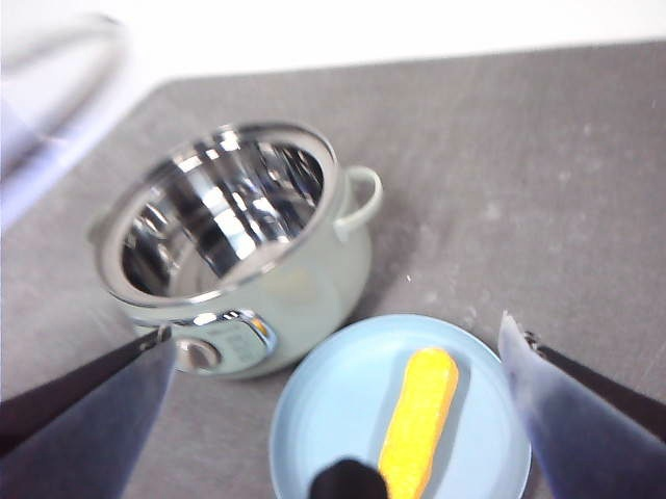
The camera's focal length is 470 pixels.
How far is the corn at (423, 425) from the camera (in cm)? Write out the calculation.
Physical size ≈ 3.9 cm
Edge pixels: (391, 416), (442, 431)
Size in pixels = √((442 − 391)² + (431 − 416)²) = 53 px
Depth = focal length × physical size / size in pixels = 470 × 3.9 / 53 = 34.6 cm
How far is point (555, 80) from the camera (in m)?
0.630
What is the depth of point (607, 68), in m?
0.615
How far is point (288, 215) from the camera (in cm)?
53.0
